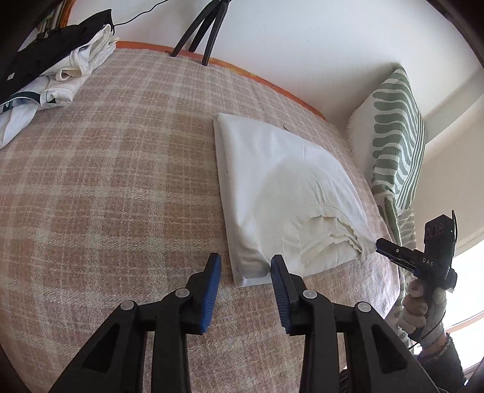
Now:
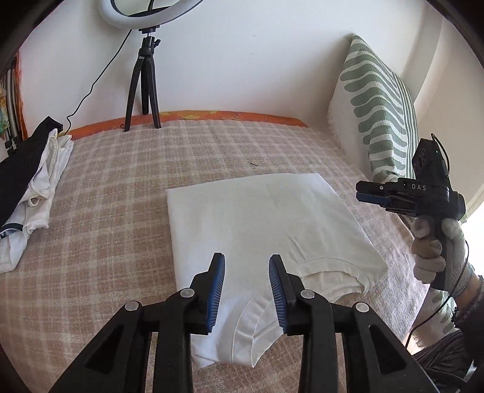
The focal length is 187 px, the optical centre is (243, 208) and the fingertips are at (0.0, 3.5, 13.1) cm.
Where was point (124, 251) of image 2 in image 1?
[155, 150]
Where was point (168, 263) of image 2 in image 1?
[203, 176]
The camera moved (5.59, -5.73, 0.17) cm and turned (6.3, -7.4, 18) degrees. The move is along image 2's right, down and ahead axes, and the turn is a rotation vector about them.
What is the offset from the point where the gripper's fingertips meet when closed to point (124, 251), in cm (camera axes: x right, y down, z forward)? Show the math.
Match in image 1: (155, 150)
Lens distortion: too large to triangulate
Depth by eye ~ 16.4 cm
Right of the camera ~ -12.6 cm
Down from the camera ~ 4.6 cm
Offset = (right, down, depth) - fingertips = (-12.6, 4.6, 16.4) - (0.0, 3.5, 13.1) = (-12.6, 1.1, 3.3) cm
Would the fingertips close on that exact spot? no
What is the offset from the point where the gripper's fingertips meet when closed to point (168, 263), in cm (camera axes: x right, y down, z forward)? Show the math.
Match in image 1: (203, 176)
Lens distortion: too large to triangulate
Depth by eye ~ 17.2 cm
Right of the camera ~ -7.6 cm
Down from the camera ~ 5.6 cm
Offset = (right, down, depth) - fingertips = (-7.6, 5.6, 17.2) - (0.0, 3.5, 13.1) = (-7.6, 2.1, 4.1) cm
Would the fingertips close on that exact spot? no
